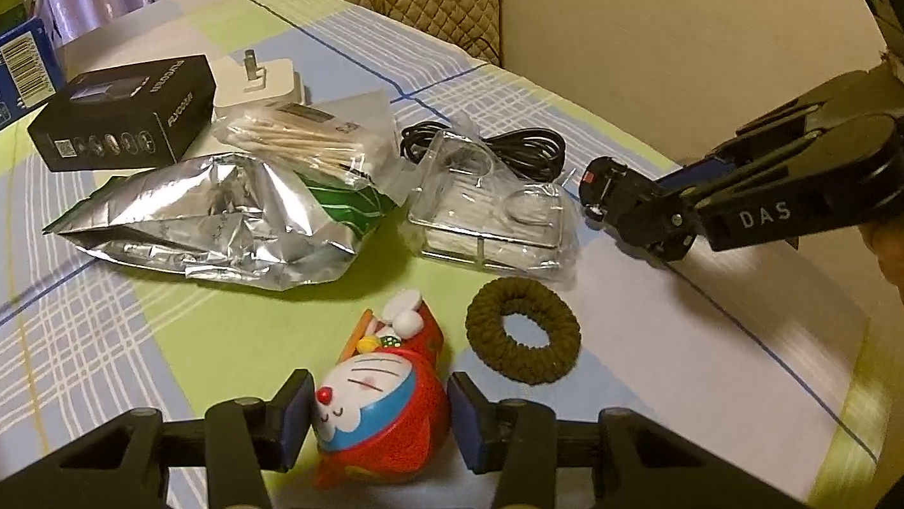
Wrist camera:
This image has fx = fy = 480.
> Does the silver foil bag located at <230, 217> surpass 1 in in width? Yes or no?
Yes
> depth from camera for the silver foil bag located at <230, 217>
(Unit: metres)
0.213 m
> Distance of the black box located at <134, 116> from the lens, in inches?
10.1 in
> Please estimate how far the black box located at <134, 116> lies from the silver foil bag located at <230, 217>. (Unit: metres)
0.116 m
